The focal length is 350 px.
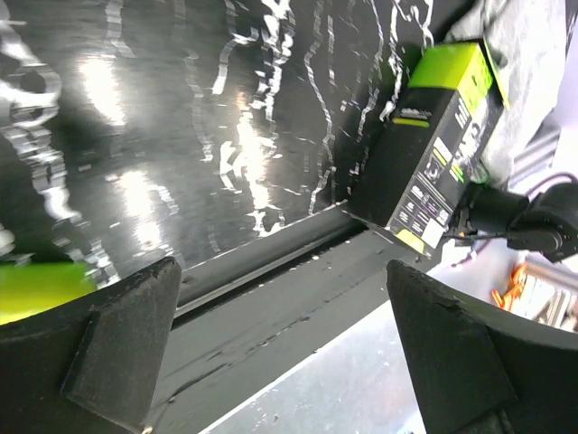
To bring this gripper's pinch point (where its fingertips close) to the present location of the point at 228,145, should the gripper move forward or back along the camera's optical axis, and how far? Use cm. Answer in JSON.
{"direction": "forward", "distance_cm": 9.8}

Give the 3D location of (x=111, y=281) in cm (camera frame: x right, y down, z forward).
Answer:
(-11.6, 4.0, 22.8)

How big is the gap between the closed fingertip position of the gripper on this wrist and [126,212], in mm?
125

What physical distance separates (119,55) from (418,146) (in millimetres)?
240

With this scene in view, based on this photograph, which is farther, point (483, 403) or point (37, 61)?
point (37, 61)

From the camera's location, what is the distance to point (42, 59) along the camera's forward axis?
0.563 feet

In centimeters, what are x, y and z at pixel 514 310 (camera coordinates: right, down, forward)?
(49.4, 19.9, 76.8)

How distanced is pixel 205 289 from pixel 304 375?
0.591 ft

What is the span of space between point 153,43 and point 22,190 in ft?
0.349

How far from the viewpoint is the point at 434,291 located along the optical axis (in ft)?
0.346

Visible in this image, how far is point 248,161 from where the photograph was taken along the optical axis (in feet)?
0.860

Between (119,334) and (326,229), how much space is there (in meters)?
0.265

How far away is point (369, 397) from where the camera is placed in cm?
51.0

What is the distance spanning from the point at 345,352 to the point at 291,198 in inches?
8.98

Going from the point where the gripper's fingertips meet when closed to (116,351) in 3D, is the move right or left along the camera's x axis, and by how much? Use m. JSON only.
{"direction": "left", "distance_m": 0.044}

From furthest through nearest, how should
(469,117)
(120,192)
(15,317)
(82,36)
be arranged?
(469,117) → (120,192) → (82,36) → (15,317)

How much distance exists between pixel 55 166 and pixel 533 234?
0.464m

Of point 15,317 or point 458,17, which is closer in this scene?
point 15,317

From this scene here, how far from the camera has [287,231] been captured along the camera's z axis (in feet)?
1.027

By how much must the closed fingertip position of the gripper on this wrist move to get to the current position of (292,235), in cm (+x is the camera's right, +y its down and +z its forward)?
(0.4, -0.6, 16.9)

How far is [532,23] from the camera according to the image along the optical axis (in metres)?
0.407

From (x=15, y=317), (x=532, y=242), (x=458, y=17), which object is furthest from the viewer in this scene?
(x=532, y=242)

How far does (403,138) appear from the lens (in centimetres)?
32.2

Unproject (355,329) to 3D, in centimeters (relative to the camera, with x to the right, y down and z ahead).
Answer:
(7.8, 13.1, 42.3)

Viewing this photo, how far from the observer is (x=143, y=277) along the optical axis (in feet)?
0.373

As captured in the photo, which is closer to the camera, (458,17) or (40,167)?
(40,167)

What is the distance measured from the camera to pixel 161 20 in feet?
0.647
